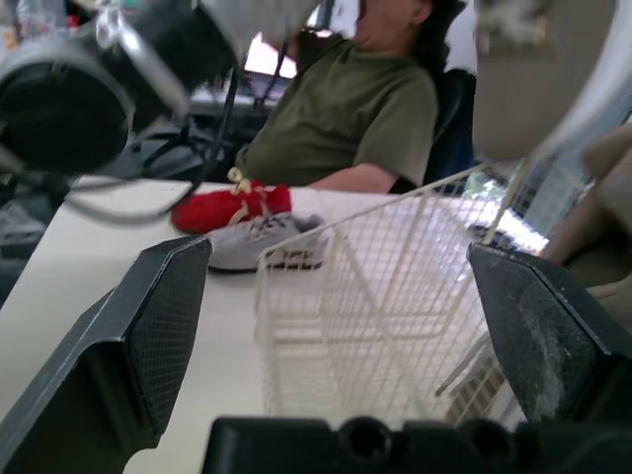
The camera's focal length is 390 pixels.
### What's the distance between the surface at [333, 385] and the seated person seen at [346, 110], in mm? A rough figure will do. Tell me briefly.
I get 672 mm.

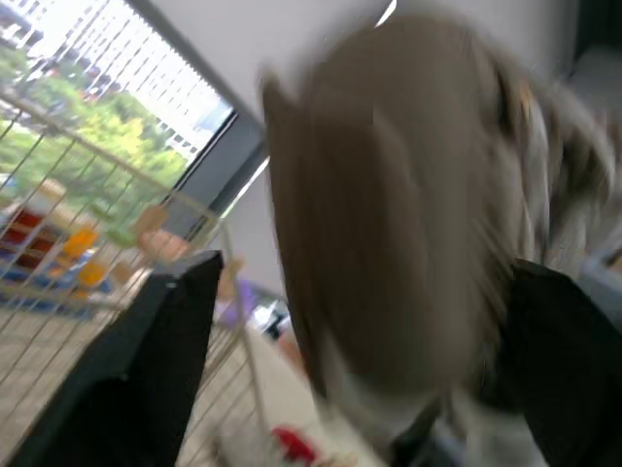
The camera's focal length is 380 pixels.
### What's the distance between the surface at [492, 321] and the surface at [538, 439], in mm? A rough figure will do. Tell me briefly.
I get 23 mm.

